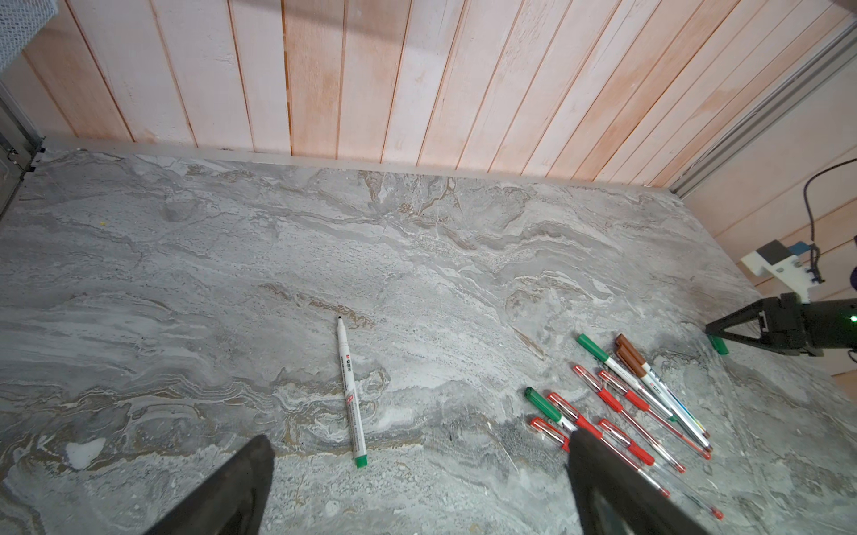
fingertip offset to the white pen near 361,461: left 4.6 centimeters; down 15.5 centimeters; forward 9.9 centimeters
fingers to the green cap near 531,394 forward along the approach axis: 17.4 centimeters
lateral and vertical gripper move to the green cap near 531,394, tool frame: right 12.4 centimeters; down 16.6 centimeters
